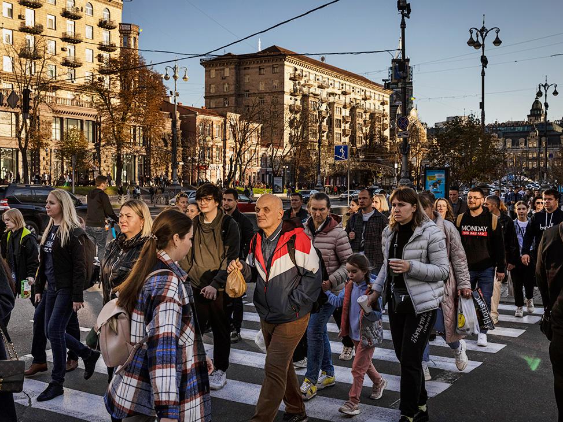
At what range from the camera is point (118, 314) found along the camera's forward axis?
3.59 meters

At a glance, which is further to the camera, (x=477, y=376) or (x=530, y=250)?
(x=530, y=250)

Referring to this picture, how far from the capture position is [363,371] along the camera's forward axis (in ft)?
20.3

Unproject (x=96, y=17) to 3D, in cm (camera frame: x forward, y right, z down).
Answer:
(7345, -2156, -2261)

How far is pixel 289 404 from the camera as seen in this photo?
5.78 metres

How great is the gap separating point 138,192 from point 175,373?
1716 inches

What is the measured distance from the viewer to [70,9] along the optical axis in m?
69.4

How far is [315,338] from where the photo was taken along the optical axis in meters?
6.67

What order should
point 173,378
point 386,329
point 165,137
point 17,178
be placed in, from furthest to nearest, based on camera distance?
1. point 165,137
2. point 17,178
3. point 386,329
4. point 173,378

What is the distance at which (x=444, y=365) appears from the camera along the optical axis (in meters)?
7.95

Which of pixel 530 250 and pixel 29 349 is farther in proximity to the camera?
pixel 530 250

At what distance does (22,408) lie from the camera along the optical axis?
612 centimetres

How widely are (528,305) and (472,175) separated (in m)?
27.6

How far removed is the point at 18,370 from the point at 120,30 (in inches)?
3106

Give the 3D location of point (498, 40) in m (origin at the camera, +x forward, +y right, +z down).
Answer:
(35.12, 11.88, -9.37)

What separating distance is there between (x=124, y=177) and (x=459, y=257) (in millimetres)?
70619

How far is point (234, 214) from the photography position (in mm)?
9491

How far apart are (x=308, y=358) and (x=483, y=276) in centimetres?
394

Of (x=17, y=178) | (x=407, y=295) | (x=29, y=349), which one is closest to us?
(x=407, y=295)

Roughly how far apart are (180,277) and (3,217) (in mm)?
5249

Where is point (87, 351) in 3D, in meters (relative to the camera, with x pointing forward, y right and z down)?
(7.03, -2.17, 1.57)

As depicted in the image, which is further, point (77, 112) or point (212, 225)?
point (77, 112)

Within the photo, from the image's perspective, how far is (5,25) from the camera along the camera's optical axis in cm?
6369
